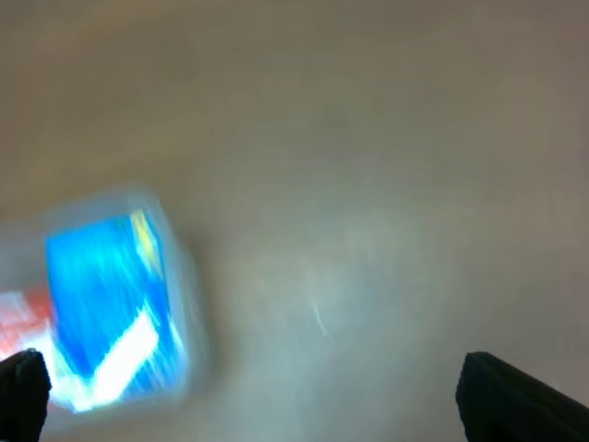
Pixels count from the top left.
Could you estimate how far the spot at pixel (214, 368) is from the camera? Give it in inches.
about 14.1 inches

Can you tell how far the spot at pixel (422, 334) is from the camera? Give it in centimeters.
about 34.8 centimeters

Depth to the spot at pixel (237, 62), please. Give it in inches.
about 17.8 inches

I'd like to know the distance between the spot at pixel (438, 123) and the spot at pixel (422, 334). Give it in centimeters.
about 18.4 centimeters

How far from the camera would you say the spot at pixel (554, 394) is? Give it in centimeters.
about 7.7 centimeters

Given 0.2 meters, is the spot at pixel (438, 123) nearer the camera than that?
no

